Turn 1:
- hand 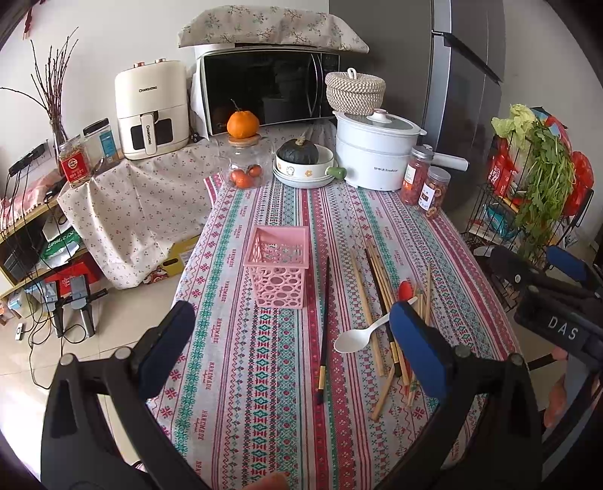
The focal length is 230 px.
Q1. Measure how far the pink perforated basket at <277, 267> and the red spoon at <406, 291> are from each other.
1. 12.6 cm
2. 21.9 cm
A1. 2. 21.9 cm

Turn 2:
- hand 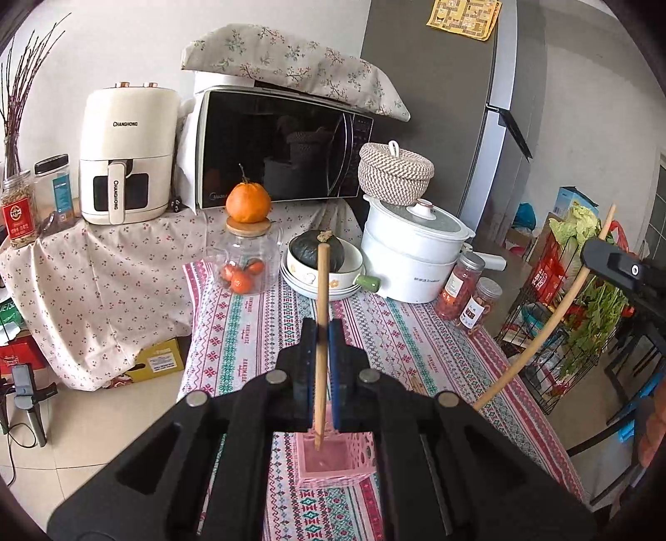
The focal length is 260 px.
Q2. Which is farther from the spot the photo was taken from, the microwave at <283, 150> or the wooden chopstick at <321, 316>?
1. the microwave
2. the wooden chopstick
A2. 1. the microwave

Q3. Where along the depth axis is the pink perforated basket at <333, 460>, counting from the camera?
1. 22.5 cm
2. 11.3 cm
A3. 1. 22.5 cm

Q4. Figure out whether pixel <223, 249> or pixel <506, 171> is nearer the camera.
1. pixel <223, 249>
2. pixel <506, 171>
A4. 1. pixel <223, 249>

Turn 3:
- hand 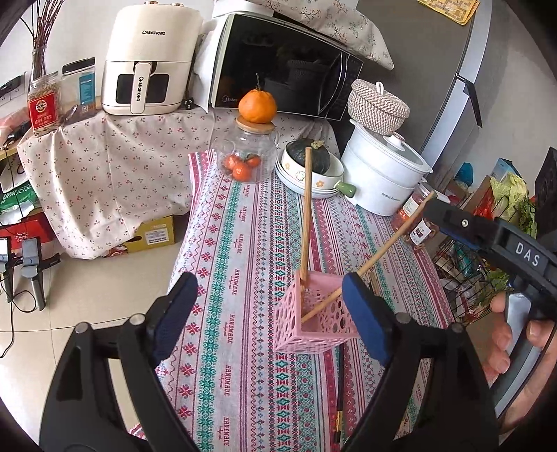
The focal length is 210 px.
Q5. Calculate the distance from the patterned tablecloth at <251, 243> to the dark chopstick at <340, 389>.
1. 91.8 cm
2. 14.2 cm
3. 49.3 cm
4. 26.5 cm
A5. 4. 26.5 cm

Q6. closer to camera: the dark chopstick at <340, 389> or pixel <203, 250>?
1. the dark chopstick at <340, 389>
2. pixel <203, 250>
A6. 1. the dark chopstick at <340, 389>

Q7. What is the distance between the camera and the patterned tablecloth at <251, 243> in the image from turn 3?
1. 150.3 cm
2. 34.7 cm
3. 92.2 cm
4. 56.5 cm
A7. 2. 34.7 cm

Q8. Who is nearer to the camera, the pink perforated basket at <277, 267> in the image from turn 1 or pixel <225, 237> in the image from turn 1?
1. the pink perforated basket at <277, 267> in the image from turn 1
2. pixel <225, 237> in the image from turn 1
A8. 1. the pink perforated basket at <277, 267> in the image from turn 1

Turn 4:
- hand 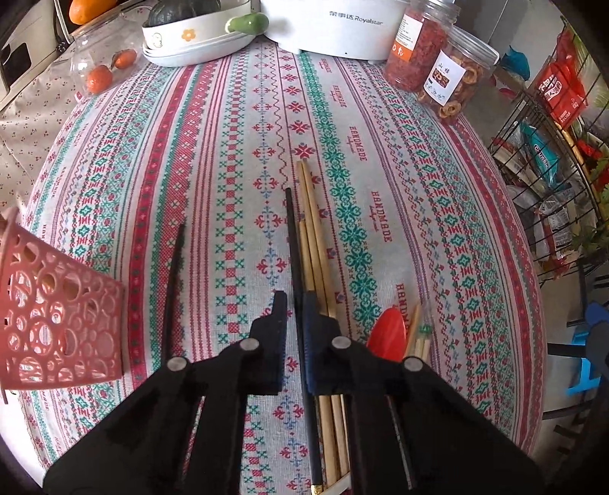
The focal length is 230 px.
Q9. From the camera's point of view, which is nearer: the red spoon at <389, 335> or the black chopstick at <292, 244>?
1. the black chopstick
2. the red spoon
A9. 2. the red spoon

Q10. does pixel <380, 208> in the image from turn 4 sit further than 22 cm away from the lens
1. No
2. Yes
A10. 1. No

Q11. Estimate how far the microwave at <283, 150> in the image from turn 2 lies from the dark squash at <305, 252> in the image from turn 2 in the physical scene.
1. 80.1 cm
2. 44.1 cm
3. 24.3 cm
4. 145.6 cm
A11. 3. 24.3 cm

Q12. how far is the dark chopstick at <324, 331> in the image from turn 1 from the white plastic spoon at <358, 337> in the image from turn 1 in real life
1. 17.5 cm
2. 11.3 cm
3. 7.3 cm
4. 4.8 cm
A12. 4. 4.8 cm

